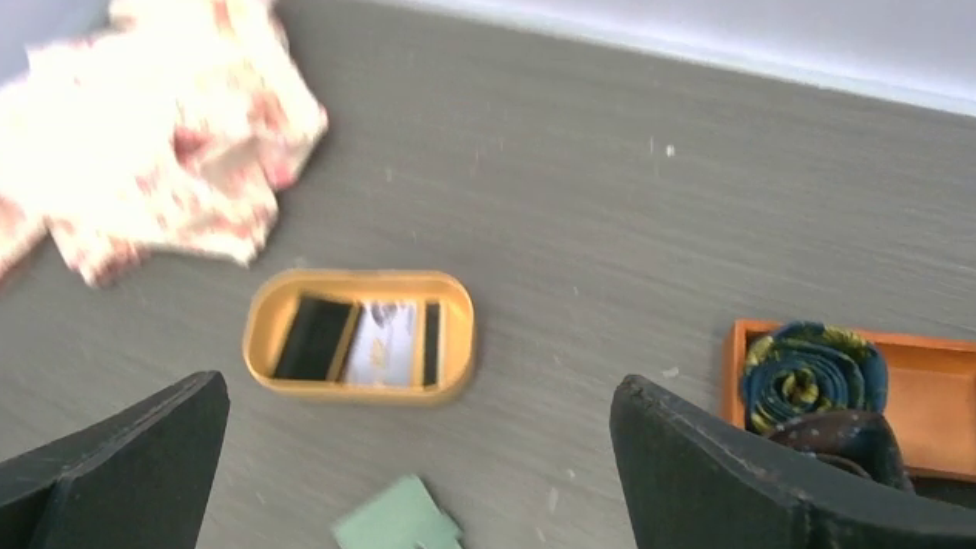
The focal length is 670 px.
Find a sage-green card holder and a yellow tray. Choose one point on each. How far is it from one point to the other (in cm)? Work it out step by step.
Sage-green card holder: pixel (395, 534), depth ≈ 50.8 cm
Yellow tray: pixel (341, 284), depth ≈ 59.1 cm
Offset across the image ≈ 20.0 cm
Depth offset = 59.1 - 50.8 = 8.3 cm
Straight-line distance = √(offset across the image² + depth offset²) = √(20.0² + 8.3²) = 21.7 cm
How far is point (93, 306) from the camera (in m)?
0.66
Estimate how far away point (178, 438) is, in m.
0.12
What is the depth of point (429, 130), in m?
0.67
